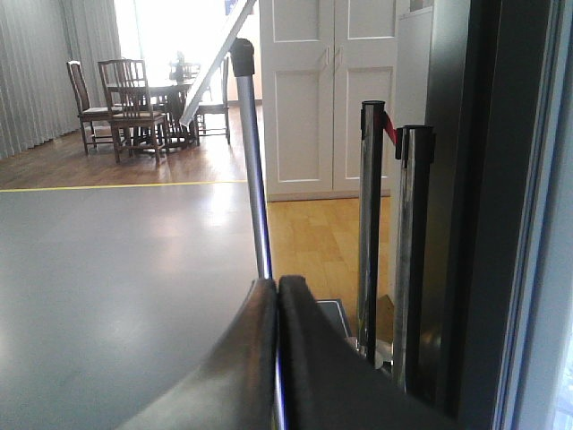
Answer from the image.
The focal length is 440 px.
Input: Tell me the distance between the spot at pixel (x=339, y=215) and the spot at pixel (x=209, y=73). Report lengths in m. Round it.
Output: From the spot at pixel (x=339, y=215) to the spot at pixel (x=209, y=73) it is 2.5 m.
Input: Camera-to-spot at pixel (x=339, y=215) range? Report lengths in m. Round it.
Output: The camera is separated from the spot at pixel (x=339, y=215) by 3.0 m.
Input: What's the range from the camera to the spot at pixel (x=482, y=279)? Report lengths in m. Round it.
Output: Looking through the camera, the spot at pixel (x=482, y=279) is about 0.4 m away.
Input: which of the spot at pixel (x=294, y=167) and the spot at pixel (x=209, y=73) does the camera see from farther away
Output: Out of the spot at pixel (x=294, y=167) and the spot at pixel (x=209, y=73), the one further from the camera is the spot at pixel (x=294, y=167).
Input: How far does the spot at pixel (x=186, y=285) lie from the point of view of this shot? Report lengths in m. Round it.
Output: The image puts the spot at pixel (x=186, y=285) at a depth of 2.1 m.
Input: Depth of the spot at pixel (x=68, y=382) from the viewer? Report lengths in m. Round it.
Output: The spot at pixel (x=68, y=382) is at a depth of 1.5 m.
